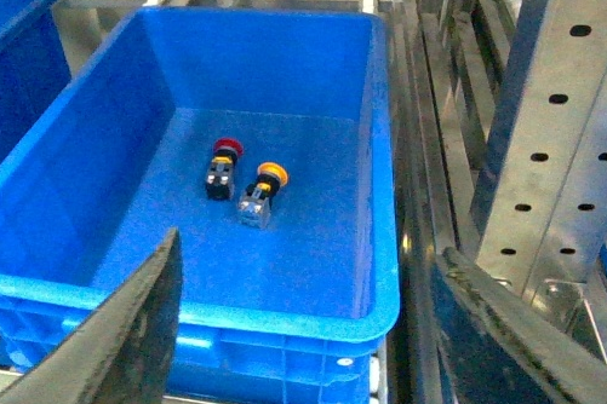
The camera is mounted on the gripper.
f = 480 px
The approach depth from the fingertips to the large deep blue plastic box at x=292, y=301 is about 269 mm.
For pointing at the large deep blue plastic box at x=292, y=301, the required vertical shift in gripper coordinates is down.
